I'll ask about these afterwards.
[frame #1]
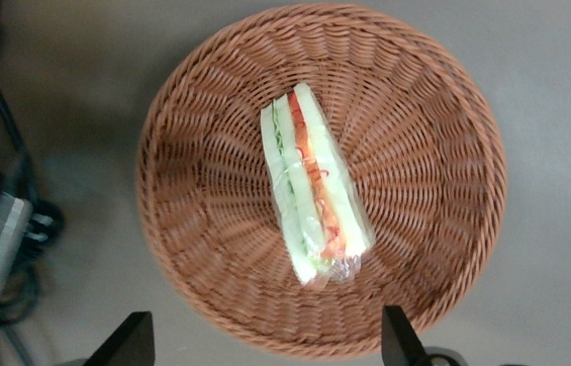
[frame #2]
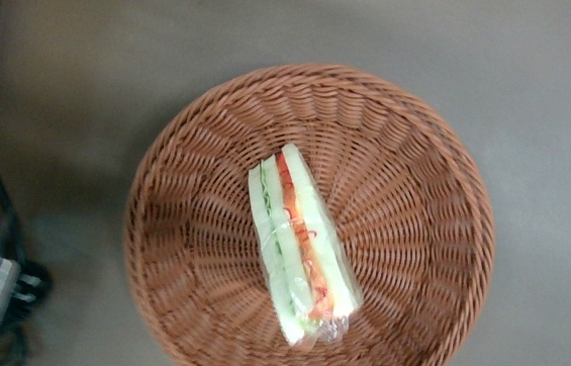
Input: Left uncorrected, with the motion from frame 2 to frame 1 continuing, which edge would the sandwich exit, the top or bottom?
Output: Top
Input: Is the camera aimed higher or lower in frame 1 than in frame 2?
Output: Lower
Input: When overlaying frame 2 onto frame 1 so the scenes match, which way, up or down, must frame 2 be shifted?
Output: Up
